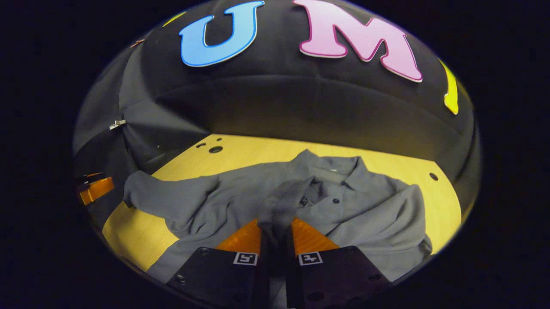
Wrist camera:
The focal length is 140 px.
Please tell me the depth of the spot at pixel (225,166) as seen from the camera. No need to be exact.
About 0.39 m
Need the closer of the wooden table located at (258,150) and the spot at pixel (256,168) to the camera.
The spot at pixel (256,168)
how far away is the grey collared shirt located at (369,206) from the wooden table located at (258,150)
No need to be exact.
About 0.38 m
